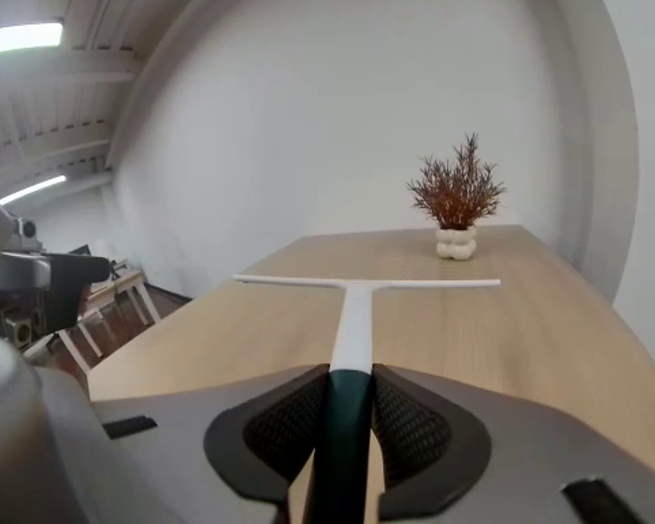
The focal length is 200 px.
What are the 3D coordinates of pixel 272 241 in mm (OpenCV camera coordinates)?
(-335, -122, 1230)

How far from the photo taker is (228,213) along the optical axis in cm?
131.9

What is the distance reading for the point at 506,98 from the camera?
0.422 m

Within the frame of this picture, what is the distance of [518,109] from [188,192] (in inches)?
80.91

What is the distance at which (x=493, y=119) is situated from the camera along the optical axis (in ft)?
1.569

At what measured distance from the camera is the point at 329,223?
99.1cm

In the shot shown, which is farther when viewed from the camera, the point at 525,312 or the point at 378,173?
the point at 378,173

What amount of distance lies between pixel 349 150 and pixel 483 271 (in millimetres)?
696

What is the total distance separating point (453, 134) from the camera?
578 millimetres

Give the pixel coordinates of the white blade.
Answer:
(366, 287)

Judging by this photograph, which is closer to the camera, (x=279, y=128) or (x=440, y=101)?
(x=440, y=101)

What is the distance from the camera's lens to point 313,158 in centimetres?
88.6

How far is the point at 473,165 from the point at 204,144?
1.532 metres

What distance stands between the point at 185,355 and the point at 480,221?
0.980 meters

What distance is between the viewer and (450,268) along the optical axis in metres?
0.428

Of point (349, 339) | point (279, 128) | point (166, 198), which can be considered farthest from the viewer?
point (166, 198)

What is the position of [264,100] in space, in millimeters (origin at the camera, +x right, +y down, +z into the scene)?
(-341, -812, 864)

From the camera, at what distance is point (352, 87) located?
0.673 m

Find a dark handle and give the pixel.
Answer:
(340, 430)
